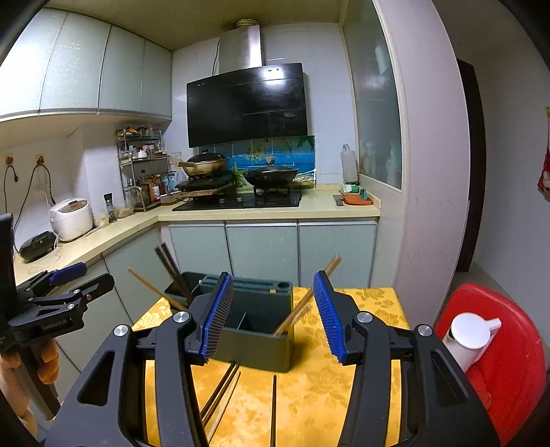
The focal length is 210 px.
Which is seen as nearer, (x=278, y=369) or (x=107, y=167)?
(x=278, y=369)

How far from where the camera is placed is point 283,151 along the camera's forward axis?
4.684 ft

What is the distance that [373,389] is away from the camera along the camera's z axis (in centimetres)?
4.3

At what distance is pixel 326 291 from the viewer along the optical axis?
101 millimetres

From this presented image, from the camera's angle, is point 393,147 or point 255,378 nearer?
point 255,378

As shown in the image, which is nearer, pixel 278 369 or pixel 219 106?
pixel 278 369

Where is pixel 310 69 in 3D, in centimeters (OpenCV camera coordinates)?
(26.5, -111.7, 119.6)

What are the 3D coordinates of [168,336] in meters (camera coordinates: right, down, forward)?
(-0.039, 0.041, 0.064)

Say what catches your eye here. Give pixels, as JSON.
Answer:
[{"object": "white bottle", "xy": [468, 339]}]

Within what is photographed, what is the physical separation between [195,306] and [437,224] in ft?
2.716

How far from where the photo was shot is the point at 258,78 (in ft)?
3.797

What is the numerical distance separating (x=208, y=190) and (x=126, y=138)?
29.15 inches

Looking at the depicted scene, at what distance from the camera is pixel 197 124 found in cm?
132.0

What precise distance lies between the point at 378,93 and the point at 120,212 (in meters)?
1.601

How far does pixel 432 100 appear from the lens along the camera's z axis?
1.563ft

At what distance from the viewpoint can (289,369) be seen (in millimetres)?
321

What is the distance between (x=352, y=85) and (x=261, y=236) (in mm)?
1210

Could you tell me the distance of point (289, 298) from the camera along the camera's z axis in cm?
30.2
